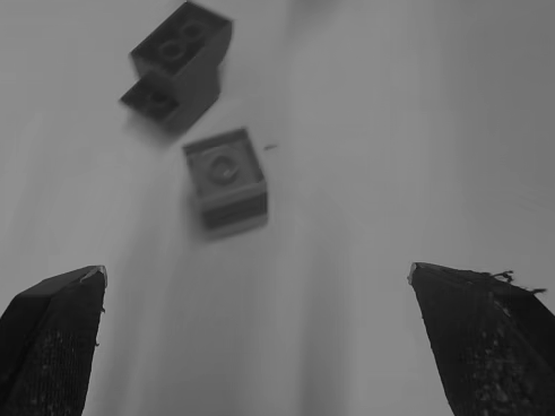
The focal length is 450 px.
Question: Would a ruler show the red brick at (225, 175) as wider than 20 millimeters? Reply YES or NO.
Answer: YES

